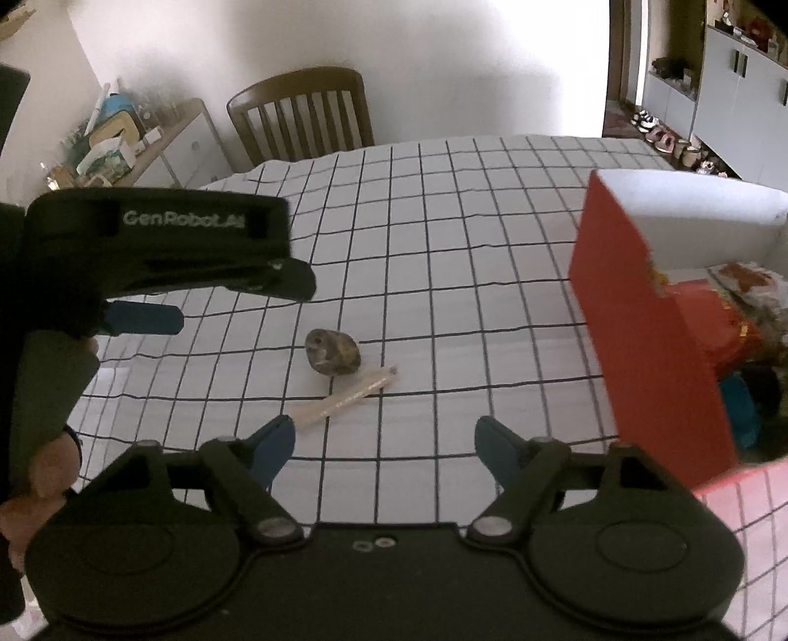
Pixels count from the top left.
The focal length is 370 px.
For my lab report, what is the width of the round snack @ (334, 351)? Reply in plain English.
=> The physical width of the round snack @ (334, 351) comes out to 3.9 centimeters.
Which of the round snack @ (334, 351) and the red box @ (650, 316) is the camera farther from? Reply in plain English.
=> Out of the round snack @ (334, 351) and the red box @ (650, 316), the one further from the camera is the round snack.
